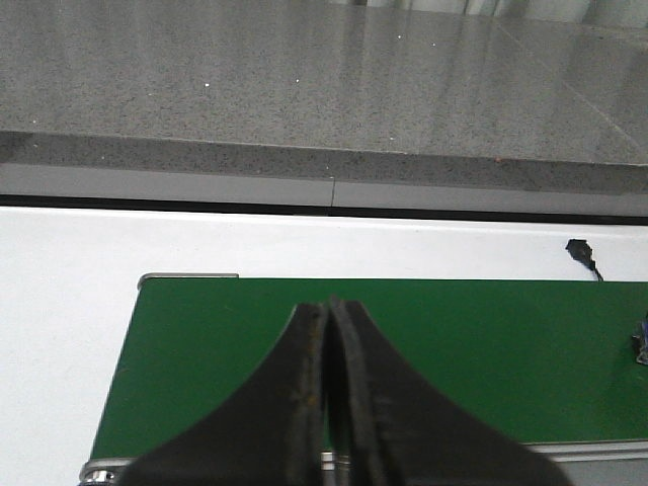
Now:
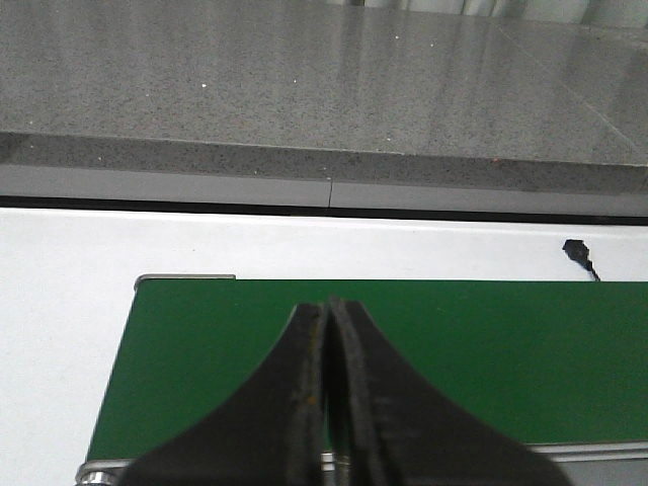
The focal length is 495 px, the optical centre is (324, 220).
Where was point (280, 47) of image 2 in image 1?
[283, 46]
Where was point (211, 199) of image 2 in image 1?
[213, 199]
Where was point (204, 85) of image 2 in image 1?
[206, 84]
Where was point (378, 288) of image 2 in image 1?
[381, 287]
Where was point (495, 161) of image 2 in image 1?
[498, 160]
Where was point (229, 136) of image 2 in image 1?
[232, 135]
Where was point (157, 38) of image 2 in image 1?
[160, 38]
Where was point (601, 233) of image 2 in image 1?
[605, 233]
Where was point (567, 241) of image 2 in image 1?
[570, 241]
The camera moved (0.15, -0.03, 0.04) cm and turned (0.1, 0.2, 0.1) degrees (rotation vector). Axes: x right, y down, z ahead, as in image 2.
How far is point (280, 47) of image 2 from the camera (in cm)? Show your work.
Same point in image 1: (283, 46)
Lens distortion: small
With the camera's turn undone = (283, 46) rotated by (-0.1, -0.2, -0.1) degrees = (281, 47)
Parallax in x = 281 - 280 = 1 px, too small to triangulate
Estimated depth: about 81.8 cm
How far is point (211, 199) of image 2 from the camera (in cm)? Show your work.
Same point in image 1: (213, 199)
Lens distortion: small
With the camera's turn undone = (213, 199) rotated by (-0.1, -0.2, -0.1) degrees = (211, 200)
Parallax in y = 200 - 199 = 1 px, too small to triangulate
Estimated depth: about 59.7 cm
